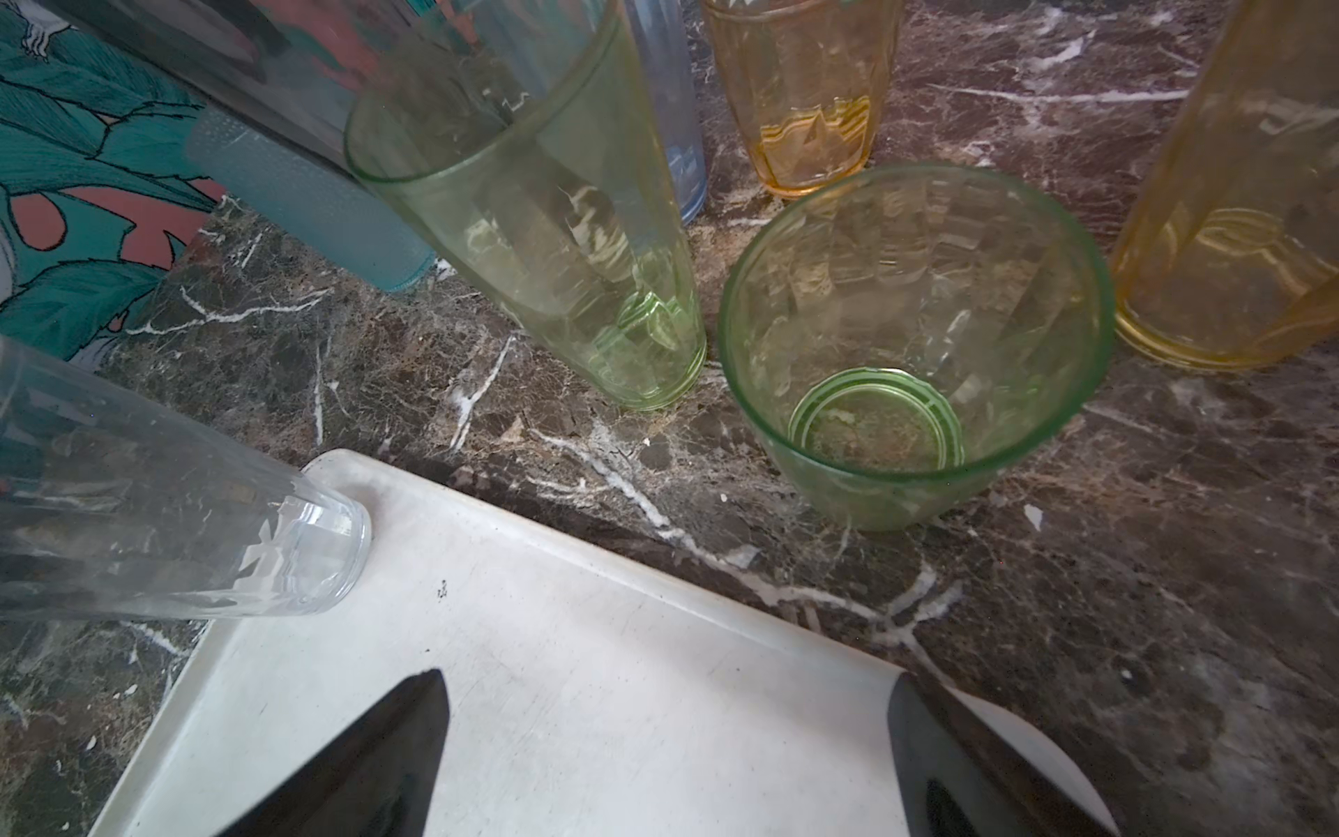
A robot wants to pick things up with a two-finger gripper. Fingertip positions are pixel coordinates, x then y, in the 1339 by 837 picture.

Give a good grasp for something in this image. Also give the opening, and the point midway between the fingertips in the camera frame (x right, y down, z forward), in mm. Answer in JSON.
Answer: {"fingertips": [[921, 467], [975, 551]], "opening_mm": 22, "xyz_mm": [72, 18, 119]}

